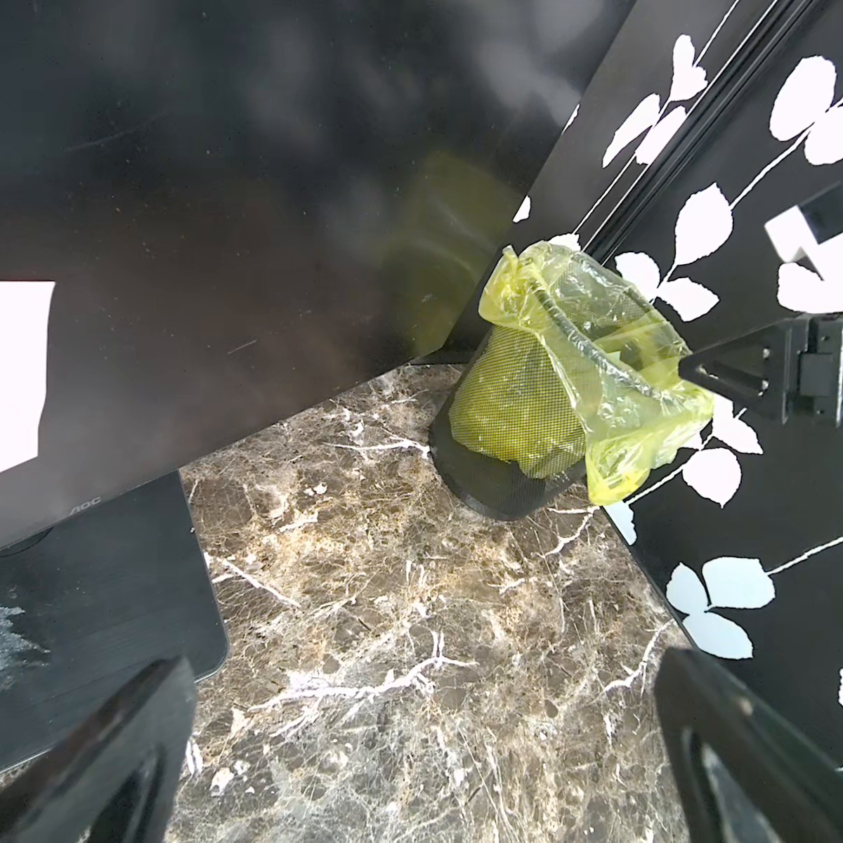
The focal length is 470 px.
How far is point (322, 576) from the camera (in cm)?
47.2
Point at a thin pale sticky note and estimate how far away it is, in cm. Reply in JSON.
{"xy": [12, 305], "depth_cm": 14.9}
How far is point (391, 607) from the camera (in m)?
0.487
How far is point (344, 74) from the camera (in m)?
0.174
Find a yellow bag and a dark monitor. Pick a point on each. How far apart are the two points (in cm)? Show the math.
Yellow bag: pixel (574, 388), depth ≈ 45.7 cm
Dark monitor: pixel (260, 173), depth ≈ 17.8 cm
Difference across the image ≈ 22.1 cm
Depth difference = 45.7 - 17.8 = 27.9 cm
Straight-line distance = √(difference across the image² + depth difference²) = √(22.1² + 27.9²) = 35.6 cm
